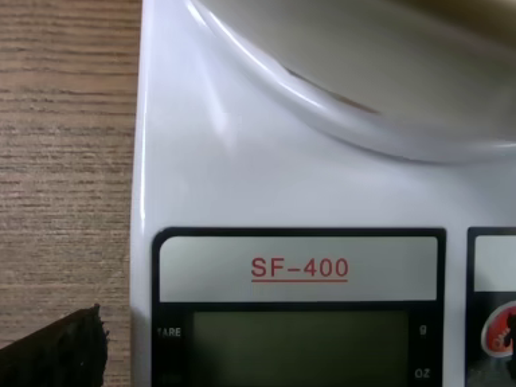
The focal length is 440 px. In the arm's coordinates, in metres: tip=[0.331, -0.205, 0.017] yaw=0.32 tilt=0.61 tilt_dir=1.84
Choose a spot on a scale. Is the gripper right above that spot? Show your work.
Scale: at (292, 143)
Going straight down, the gripper lands at: (313, 333)
Gap right in the picture ≈ -0.005 m
Gap up in the picture ≈ 0.044 m
Picture right, in the arm's axes = (cos(yaw), sin(yaw)) = (cos(0.32), sin(0.32)) = (0.949, 0.315)
Picture up, in the arm's axes = (-sin(yaw), cos(yaw)) = (-0.315, 0.949)
Move = gap right * picture right + gap up * picture up = -0.005 * (0.949, 0.315) + 0.044 * (-0.315, 0.949) = (-0.019, 0.040) m
Target = tip + move = (0.331, -0.205) + (-0.019, 0.040) = (0.312, -0.165) m
Length of the move = sqrt((-0.019)^2 + 0.040^2) = 0.044 m
Lined up (within 0.02 m)? 0.044 >= 0.02, so no
